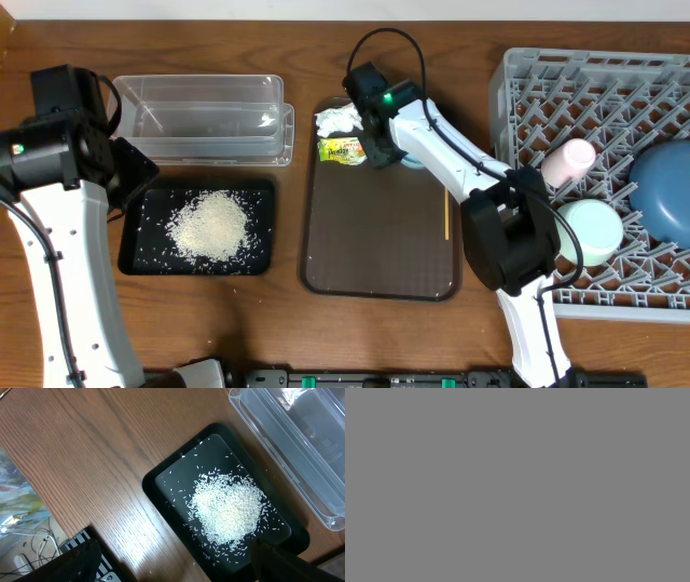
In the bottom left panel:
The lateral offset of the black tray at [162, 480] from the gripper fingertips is 23 mm left.
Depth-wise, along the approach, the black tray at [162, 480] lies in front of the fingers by 255 mm.
